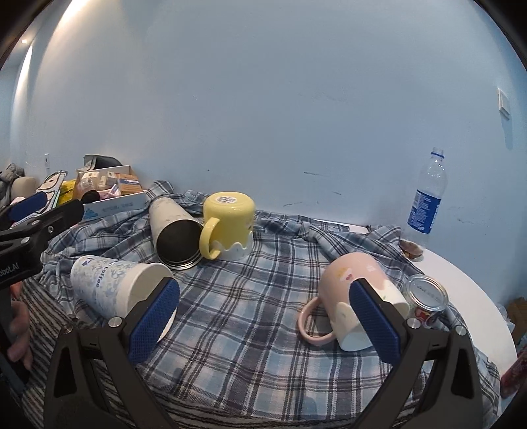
Query: Checking: how far is the yellow mug located at (226, 239) from the paper cup located at (110, 286)? A rough figure will do.
Result: 19 cm
Query: How far back from the lens is the small tin can located at (427, 298)? A rough figure will do.
Result: 16 cm
Query: What is the maximum extent of the yellow mug located at (226, 239)? A rough figure will do.
Result: 11 cm
